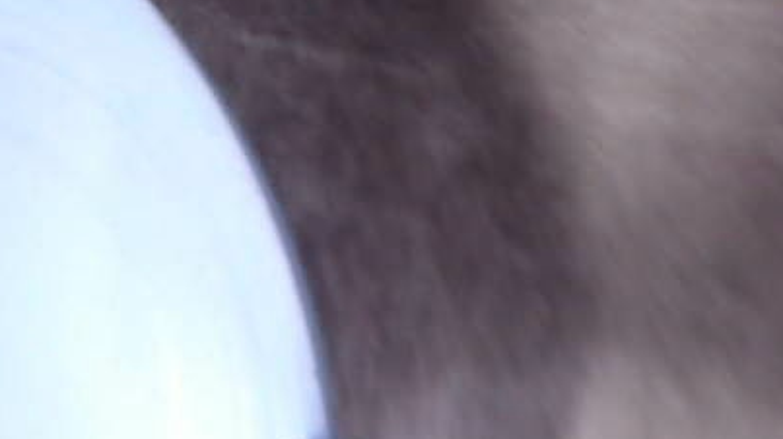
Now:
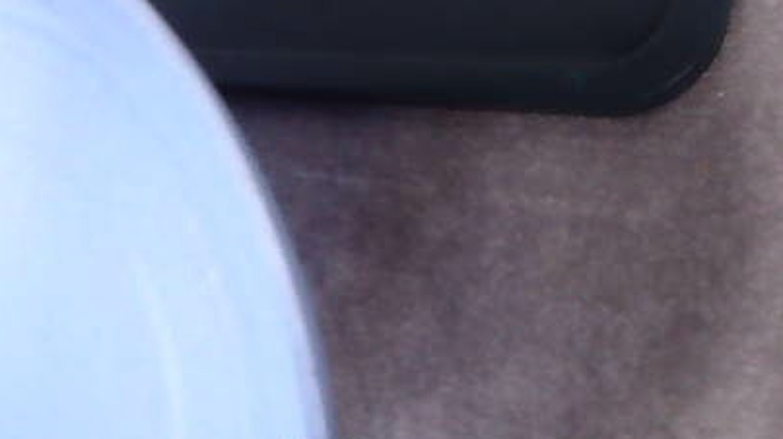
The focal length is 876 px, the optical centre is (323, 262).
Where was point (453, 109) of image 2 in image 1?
out of view
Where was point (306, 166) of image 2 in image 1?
[250, 26]
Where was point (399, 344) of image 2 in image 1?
[389, 314]
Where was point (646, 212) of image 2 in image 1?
out of view
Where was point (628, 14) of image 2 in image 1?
out of view
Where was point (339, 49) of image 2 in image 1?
out of view
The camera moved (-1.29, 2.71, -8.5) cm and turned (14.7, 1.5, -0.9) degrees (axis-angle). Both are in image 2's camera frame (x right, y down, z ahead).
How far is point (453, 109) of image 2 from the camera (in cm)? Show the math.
Match in image 1: out of view, so can't triangulate
Depth ≈ 23.8 cm
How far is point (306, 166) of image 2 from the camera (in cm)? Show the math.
Match in image 1: (250, 26)
Lens distortion: small
Without the rotation = (250, 26) rotated by (-14.7, -1.5, 0.9) degrees = (232, 255)
Shift in y = 255 − 166 = 89 px
Pixels from centre = 255 − 262 = -7 px
Depth = (focal length × move down − pixels from centre × move ahead) / shift = (876 × 2.71 − (-7) × (-8.5)) / 89 = (2373.96 − 59.5) / 89 = 2314.46 / 89 = 26.0 cm
